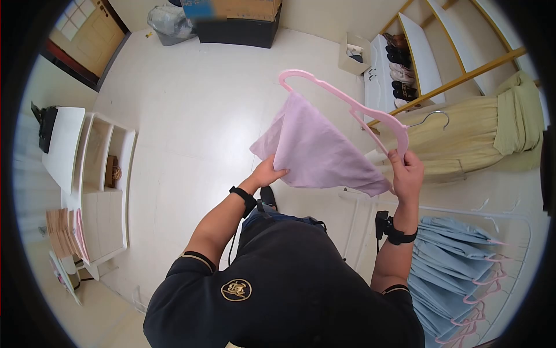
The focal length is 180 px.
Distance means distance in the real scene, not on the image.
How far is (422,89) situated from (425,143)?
1.299ft

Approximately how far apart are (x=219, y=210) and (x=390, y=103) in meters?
1.34

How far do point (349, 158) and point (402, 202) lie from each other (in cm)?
15.2

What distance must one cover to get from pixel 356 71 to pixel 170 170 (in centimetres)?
195.4

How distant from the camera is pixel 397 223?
1.016ft

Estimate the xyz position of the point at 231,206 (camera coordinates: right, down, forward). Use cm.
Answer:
(-13.3, 8.9, 42.6)

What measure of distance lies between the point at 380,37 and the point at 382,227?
174.4 centimetres

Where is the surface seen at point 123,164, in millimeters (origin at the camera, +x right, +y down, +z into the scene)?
(-1498, -60, 1142)

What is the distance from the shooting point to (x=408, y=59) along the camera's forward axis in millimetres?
1063

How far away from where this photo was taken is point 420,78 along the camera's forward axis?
2.395ft

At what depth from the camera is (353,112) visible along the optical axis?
27.1 centimetres

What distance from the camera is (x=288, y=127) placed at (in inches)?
15.05

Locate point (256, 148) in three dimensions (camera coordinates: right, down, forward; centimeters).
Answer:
(-11.1, -8.9, 70.2)

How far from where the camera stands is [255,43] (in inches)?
55.11

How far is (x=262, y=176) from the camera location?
514mm

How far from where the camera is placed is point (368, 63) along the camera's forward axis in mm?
1378

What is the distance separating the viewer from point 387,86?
1.15 meters

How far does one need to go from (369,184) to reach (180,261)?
0.45 meters
